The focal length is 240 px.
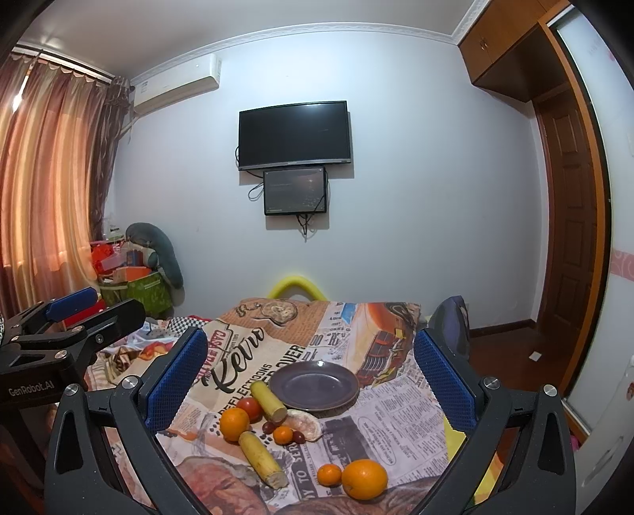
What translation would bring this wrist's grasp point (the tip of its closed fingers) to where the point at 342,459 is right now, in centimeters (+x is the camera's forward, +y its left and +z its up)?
(16.8, -5.1, -28.0)

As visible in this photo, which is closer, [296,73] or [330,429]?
[330,429]

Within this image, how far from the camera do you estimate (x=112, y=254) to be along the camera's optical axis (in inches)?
54.96

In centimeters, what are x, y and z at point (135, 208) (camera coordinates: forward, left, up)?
(168.0, 150.1, 46.6)

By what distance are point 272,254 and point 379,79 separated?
4.882 feet

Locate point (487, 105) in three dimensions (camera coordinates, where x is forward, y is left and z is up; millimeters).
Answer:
(1253, -1418, 1250)

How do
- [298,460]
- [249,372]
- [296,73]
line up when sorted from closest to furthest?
1. [298,460]
2. [249,372]
3. [296,73]

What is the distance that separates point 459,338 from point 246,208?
1.658 meters

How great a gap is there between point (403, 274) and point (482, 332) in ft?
3.021

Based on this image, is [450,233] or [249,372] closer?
[249,372]

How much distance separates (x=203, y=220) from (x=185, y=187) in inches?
11.89

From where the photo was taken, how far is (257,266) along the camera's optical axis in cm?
166.2

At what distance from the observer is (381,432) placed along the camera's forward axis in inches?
13.68

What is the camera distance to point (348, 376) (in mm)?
520

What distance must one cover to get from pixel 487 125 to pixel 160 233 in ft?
8.633

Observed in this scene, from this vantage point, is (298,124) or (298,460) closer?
(298,460)

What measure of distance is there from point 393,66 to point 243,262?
1841 mm

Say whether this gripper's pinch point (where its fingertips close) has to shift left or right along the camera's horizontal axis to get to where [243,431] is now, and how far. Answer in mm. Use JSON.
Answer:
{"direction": "left", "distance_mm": 112}

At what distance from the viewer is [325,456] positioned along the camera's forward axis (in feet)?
0.998

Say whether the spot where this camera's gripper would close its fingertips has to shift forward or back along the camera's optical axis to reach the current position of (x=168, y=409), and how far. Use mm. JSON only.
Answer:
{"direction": "back", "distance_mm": 60}

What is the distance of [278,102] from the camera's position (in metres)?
1.444

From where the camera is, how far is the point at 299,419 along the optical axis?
380 millimetres

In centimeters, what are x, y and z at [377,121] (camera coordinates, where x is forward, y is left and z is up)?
(140.6, -45.0, 94.6)

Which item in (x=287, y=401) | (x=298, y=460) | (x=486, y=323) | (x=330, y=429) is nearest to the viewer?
(x=298, y=460)

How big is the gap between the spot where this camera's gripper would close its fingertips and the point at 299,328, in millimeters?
675

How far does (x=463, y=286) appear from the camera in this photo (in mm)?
1539

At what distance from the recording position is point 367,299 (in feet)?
5.330
